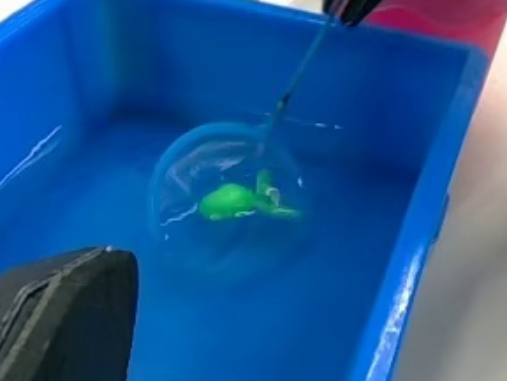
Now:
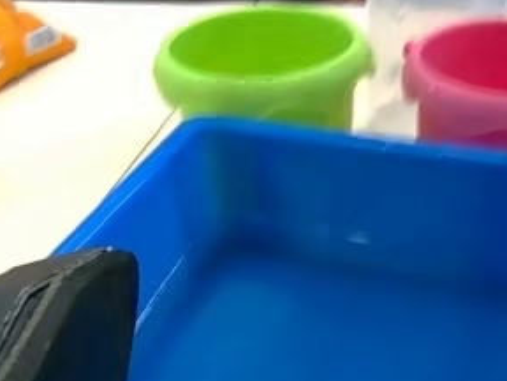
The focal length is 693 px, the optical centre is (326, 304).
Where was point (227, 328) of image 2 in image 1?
[112, 188]
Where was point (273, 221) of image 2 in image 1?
[167, 87]
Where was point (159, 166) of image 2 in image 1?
[45, 11]
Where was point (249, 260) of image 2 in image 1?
[141, 126]
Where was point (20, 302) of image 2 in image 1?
on the gripper
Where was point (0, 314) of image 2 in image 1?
on the gripper
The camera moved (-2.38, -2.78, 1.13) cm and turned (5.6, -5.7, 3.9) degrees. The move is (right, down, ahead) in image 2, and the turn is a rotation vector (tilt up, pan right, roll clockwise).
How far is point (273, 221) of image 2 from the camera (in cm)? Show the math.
In image 1: (167, 87)
Lens distortion: small
With the camera's turn undone = (167, 87) rotated by (-5.6, 5.7, -3.9) degrees = (230, 171)
Parallax in y = 171 - 221 = -50 px
Pixels from centre = 171 - 304 = -133 px
Depth = (focal length * move down - pixels from centre * move ahead) / parallax = (693 * (-2.78) - (-133) * 1.13) / (-50) = (-1926.54 - (-150.29)) / (-50) = -1776.25 / (-50) = 35.5 cm
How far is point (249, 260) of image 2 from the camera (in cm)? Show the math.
In image 1: (141, 126)
Lens distortion: small
With the camera's turn undone = (141, 126) rotated by (-5.6, 5.7, -3.9) degrees = (207, 210)
Parallax in y = 210 - 260 = -50 px
Pixels from centre = 210 - 304 = -94 px
Depth = (focal length * move down - pixels from centre * move ahead) / parallax = (693 * (-2.78) - (-94) * 1.13) / (-50) = (-1926.54 - (-106.22)) / (-50) = -1820.32 / (-50) = 36.4 cm
